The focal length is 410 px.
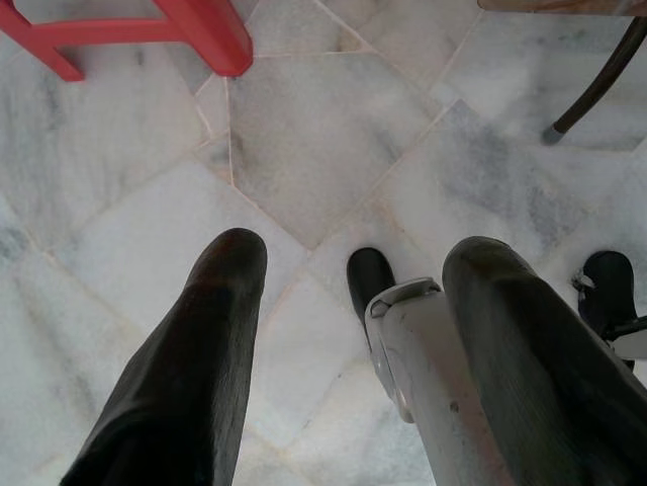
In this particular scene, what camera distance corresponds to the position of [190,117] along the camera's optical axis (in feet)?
2.243

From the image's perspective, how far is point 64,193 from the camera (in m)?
0.705

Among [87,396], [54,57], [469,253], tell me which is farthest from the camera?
[87,396]

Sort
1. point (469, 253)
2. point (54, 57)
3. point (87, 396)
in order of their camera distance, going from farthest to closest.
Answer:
point (87, 396), point (54, 57), point (469, 253)

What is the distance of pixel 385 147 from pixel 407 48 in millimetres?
163

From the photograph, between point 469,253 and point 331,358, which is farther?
point 331,358

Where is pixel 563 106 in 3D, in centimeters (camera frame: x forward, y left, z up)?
(63.7, -37.2, 21.3)

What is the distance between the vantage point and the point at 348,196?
26.03 inches

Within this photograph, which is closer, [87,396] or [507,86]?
[507,86]

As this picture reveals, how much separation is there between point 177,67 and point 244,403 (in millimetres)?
720

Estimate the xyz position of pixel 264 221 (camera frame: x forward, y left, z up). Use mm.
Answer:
(672, 98, 36)

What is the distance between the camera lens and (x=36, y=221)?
710 millimetres

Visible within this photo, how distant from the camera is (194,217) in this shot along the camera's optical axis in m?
0.683

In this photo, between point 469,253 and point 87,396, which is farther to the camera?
point 87,396

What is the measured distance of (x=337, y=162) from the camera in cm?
66.3

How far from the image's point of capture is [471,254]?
9.3 centimetres

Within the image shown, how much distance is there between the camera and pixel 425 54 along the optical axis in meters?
0.654

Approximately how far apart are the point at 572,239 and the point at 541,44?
31.0 cm

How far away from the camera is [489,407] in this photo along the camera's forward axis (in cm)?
8.4

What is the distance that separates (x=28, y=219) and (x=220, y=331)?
2.676 ft

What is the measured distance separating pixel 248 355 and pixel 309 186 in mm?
591

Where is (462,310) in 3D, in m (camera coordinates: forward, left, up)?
(0.095, -0.032, -0.015)

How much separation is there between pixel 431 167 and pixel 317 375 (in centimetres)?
37.7
